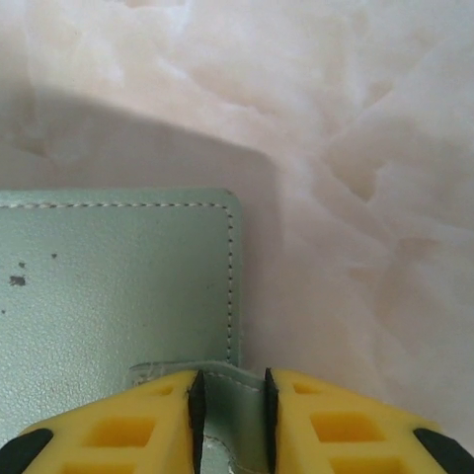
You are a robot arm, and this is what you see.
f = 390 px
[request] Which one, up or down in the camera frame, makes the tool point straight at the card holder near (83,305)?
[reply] Up
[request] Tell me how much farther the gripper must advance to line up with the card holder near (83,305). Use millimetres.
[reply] 9 mm
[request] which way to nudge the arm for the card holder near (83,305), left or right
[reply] Left
